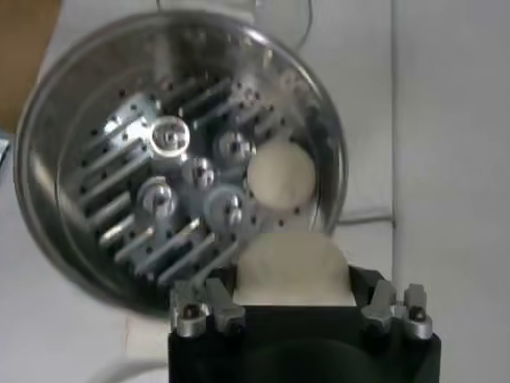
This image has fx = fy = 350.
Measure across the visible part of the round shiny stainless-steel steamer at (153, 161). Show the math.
Real span ≈ 29.1 cm
Edges: (27, 225), (316, 79)
Span in the image = √((316 − 27)² + (225 − 79)²) = 324 px
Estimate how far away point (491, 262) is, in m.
0.393
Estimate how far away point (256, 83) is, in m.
0.413
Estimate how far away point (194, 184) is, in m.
0.378
